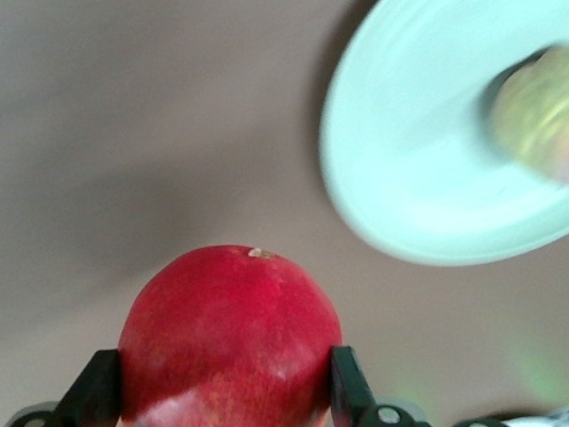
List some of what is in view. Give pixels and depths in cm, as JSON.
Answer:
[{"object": "green plate", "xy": [412, 141], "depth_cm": 30.4}]

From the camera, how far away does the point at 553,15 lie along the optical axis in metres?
0.269

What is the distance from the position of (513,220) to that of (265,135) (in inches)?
7.60

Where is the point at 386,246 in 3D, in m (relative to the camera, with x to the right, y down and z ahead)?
(0.069, 0.022, 0.330)

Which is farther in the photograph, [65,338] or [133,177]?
[65,338]

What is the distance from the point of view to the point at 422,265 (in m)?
0.383

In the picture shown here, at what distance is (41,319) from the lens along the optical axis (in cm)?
36.3

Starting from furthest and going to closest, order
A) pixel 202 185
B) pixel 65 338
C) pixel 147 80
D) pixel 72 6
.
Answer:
1. pixel 65 338
2. pixel 202 185
3. pixel 147 80
4. pixel 72 6

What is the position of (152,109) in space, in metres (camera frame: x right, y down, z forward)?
(-0.077, -0.061, 0.272)

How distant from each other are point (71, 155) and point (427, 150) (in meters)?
0.224

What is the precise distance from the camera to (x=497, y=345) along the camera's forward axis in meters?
0.464

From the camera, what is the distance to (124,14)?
237mm

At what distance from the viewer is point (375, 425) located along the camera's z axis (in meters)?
0.111

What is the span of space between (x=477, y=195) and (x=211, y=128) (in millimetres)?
192

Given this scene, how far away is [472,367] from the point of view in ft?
1.580

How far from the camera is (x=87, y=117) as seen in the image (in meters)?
0.268

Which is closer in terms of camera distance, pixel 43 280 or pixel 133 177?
pixel 133 177

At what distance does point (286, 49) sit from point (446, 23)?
0.294 feet
